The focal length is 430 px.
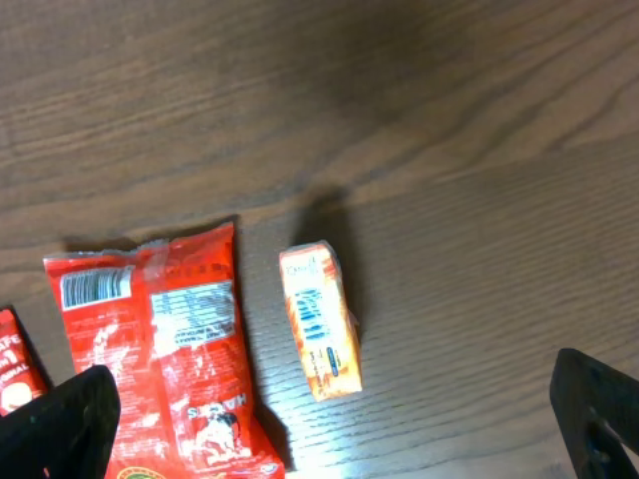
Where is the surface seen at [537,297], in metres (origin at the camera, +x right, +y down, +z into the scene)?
(0.130, 0.034, 0.255)

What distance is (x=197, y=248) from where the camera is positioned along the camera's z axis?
0.250 meters

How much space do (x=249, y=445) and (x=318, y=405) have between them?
4.6 centimetres

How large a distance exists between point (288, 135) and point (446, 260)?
121mm

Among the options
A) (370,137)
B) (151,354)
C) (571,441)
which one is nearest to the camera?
(571,441)

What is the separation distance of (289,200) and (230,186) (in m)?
0.036

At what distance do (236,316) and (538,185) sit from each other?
0.193 meters

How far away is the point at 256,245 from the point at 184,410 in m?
0.100

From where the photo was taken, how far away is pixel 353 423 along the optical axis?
26.0 cm

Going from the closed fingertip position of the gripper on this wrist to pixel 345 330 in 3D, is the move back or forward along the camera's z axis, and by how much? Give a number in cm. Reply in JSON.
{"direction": "forward", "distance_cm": 11.4}

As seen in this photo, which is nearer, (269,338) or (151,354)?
(151,354)

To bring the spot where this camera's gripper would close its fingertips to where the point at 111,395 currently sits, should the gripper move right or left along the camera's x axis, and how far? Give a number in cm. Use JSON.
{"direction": "left", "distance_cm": 4.6}

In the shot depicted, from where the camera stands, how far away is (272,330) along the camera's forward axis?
26.2 centimetres

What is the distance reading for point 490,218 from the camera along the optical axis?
0.255m

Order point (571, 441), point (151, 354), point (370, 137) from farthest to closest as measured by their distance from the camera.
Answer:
point (370, 137) > point (151, 354) > point (571, 441)

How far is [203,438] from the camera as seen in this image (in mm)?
237

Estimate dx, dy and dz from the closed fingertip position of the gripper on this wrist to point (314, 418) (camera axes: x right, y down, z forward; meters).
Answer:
(-0.003, 0.074, 0.167)

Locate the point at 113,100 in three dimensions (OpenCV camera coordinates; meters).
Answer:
(-0.126, -0.085, 0.264)

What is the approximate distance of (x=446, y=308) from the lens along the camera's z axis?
25.7 centimetres

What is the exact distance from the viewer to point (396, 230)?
0.258 meters

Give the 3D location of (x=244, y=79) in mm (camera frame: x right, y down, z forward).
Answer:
(-45, -97, 261)

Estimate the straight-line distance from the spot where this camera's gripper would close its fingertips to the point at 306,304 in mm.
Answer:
113

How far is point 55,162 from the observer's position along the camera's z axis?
0.872 feet

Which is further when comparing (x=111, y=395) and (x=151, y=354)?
(x=151, y=354)

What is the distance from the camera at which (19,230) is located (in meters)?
0.267

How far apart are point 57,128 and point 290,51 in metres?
0.151
